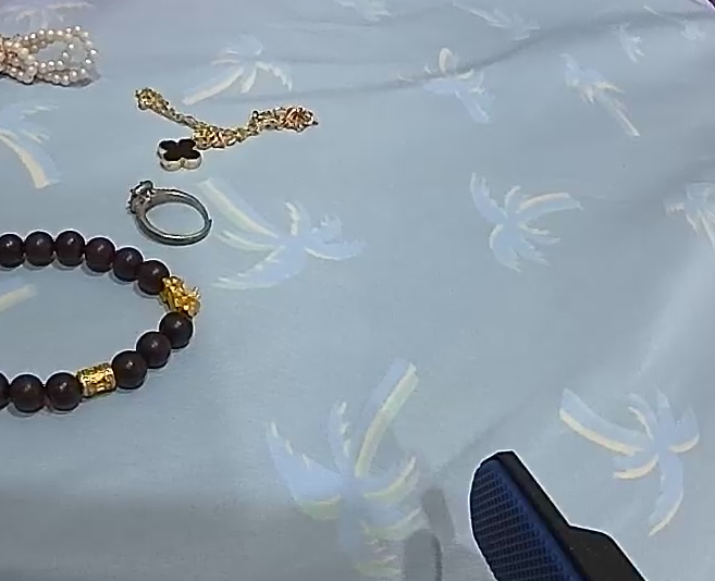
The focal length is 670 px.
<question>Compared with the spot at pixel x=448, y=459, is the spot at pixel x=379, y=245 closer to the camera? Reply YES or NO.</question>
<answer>NO.</answer>
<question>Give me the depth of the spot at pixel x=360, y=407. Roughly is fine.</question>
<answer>About 16 cm.</answer>
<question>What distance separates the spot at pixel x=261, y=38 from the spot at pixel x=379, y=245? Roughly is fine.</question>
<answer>About 13 cm.</answer>
